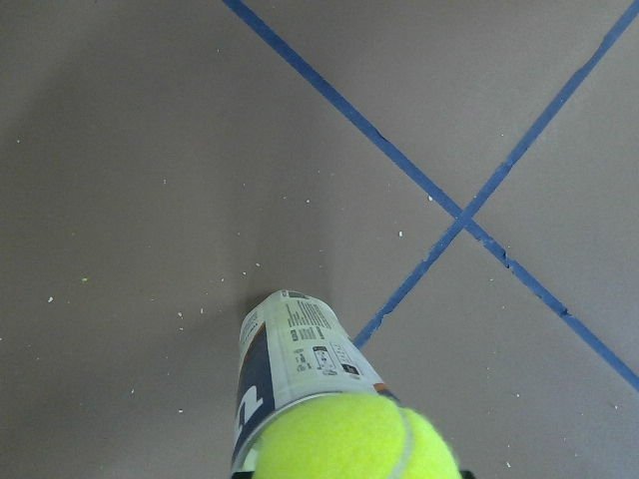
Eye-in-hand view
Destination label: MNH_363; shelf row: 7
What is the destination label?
MNH_363
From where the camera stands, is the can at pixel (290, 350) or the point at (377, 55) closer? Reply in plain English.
The nearer one is the can at pixel (290, 350).
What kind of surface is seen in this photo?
A grey floor with blue lines
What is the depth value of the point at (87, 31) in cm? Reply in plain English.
It's roughly 32.9cm from the lens.
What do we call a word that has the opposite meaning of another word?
It is called an antonym.
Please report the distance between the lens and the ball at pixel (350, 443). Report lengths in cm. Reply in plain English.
Maybe 15.1cm.
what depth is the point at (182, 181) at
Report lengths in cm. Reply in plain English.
Around 34.6cm.
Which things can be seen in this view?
A bright yellow-green ball and a white and dark blue cylindrical container with printed labels are in view.
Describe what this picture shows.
A fuzzy yellow-green ball is close to the camera at the bottom, in front of a white and dark blue printed container, with a grey surface crossed by blue lines behind.
